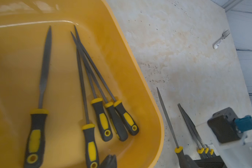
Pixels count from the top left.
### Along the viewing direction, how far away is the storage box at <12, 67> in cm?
14.7

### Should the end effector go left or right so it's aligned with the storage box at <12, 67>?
left

